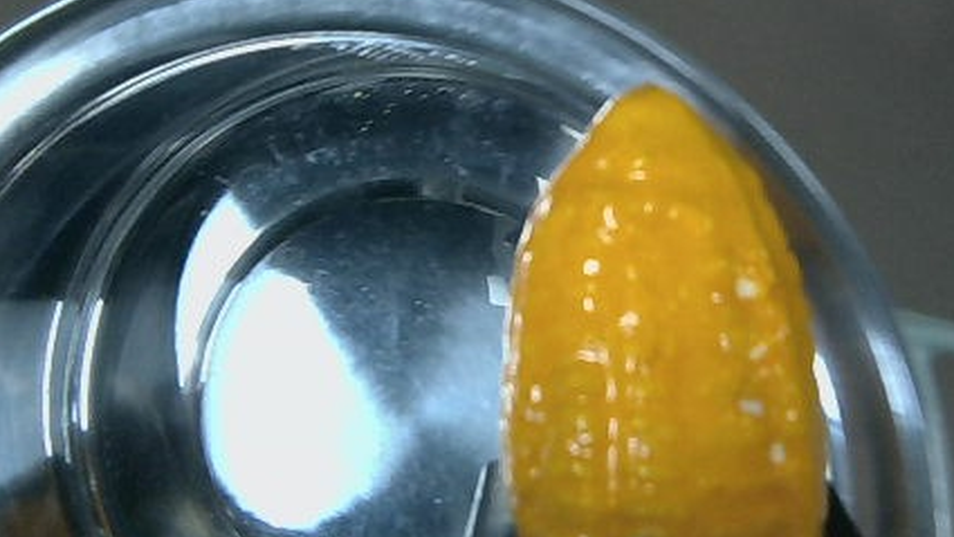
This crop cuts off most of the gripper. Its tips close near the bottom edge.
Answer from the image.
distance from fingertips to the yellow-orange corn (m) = 0.050
